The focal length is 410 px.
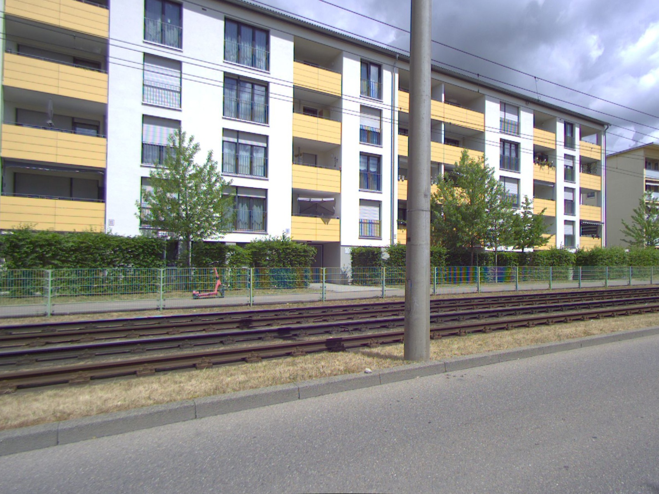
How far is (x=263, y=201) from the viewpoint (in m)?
21.7

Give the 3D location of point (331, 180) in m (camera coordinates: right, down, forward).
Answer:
(0.15, -3.70, 23.38)

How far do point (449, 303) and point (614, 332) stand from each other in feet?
18.5

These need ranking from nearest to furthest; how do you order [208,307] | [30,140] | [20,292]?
1. [208,307]
2. [20,292]
3. [30,140]

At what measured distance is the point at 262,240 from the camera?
18166 mm

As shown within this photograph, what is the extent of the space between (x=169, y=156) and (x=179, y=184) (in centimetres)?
134

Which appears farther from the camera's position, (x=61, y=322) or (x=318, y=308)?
(x=318, y=308)

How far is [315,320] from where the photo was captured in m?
9.93

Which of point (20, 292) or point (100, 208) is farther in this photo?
point (100, 208)

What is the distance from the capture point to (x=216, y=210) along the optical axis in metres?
17.4

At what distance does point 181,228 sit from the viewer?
1662cm

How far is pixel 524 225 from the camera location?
1094 inches

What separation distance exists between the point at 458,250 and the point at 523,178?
10774mm

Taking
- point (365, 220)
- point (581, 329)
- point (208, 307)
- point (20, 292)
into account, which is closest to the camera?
point (581, 329)

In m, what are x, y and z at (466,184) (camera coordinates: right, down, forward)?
(8.66, -3.82, 25.30)

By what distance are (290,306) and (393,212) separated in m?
15.2

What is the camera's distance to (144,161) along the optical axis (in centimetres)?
1874

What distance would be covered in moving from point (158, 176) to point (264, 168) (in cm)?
660

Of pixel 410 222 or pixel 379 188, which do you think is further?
pixel 379 188

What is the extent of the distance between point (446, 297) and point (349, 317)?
5.51 metres

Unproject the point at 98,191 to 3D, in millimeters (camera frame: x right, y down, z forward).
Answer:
(-10515, -2414, 18958)

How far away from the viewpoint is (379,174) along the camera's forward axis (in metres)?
24.9

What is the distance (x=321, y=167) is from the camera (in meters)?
23.1
